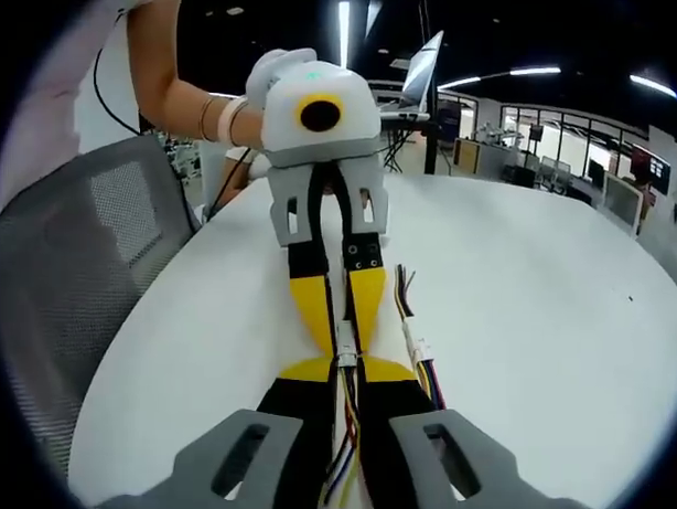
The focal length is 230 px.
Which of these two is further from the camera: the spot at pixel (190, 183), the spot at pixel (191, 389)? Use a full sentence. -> Of the pair the spot at pixel (190, 183) and the spot at pixel (191, 389), the one farther out is the spot at pixel (190, 183).
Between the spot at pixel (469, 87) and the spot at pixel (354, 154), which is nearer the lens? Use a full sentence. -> Depth-wise, of the spot at pixel (354, 154) and the spot at pixel (469, 87), the nearer is the spot at pixel (354, 154).
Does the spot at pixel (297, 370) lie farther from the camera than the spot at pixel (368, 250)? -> No.
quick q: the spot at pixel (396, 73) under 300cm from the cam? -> No.
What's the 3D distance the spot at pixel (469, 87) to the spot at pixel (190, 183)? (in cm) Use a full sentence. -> distance from the spot at pixel (469, 87) to the spot at pixel (190, 183) is roughly 704.0cm
